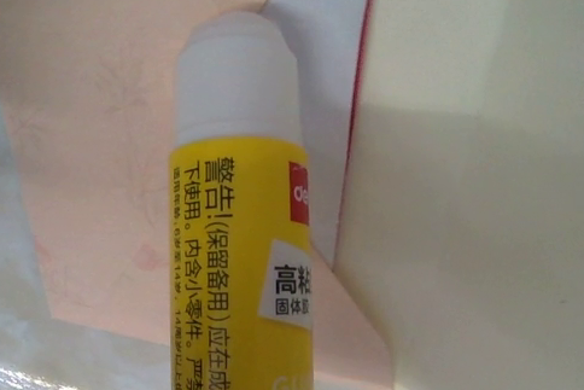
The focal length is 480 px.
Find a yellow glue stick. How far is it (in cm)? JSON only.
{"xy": [243, 370], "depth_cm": 7.4}
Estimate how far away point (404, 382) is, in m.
0.129
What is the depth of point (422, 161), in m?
0.095
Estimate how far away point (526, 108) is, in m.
0.084
